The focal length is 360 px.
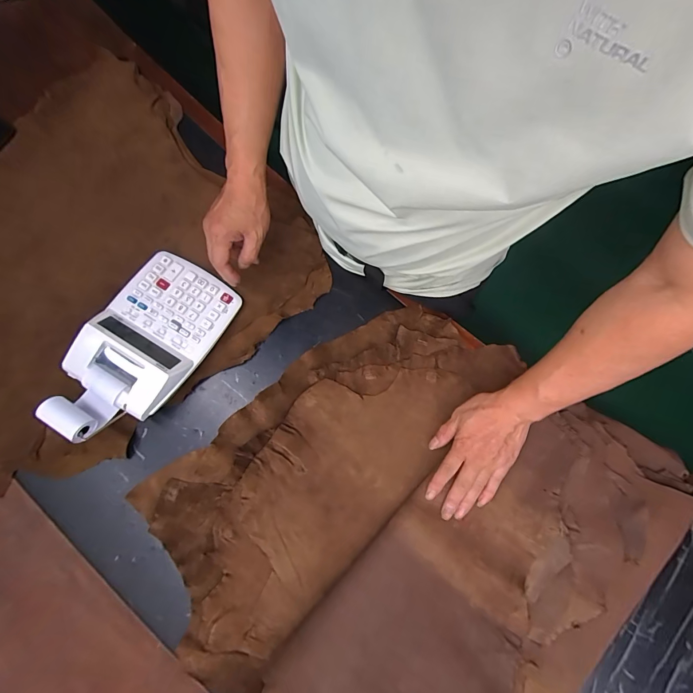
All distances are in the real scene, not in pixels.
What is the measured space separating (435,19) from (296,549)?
21.44 inches

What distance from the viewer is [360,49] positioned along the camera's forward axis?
0.216 metres

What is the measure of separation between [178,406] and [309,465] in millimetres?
218

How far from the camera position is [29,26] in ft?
2.312

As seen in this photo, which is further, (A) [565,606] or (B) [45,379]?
(B) [45,379]

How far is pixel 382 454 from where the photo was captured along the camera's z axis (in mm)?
517

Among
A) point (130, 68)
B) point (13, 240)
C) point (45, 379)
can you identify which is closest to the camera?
point (45, 379)

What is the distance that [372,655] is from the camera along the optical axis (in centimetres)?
42.5

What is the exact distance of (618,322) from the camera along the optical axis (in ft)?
1.041

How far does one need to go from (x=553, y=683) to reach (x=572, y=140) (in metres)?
0.570

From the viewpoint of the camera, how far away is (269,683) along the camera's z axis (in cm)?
42.2

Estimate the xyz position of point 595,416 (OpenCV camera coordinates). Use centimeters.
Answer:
(36.5, 10.3, 52.0)

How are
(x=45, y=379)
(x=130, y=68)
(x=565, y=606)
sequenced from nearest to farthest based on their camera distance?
(x=565, y=606)
(x=45, y=379)
(x=130, y=68)

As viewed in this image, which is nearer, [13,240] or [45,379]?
[45,379]

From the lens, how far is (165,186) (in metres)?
0.604

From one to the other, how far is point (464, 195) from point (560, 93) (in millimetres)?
90

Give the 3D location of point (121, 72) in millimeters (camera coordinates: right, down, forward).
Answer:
(-419, -510, 660)

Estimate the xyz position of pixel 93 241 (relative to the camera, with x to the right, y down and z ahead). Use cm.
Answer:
(-40.9, -16.9, 57.4)

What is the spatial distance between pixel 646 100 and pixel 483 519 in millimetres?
463

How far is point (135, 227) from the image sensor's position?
0.582m

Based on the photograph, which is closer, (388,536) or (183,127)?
(388,536)

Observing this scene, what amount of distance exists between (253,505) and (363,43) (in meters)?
0.512

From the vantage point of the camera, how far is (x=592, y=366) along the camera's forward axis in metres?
0.348
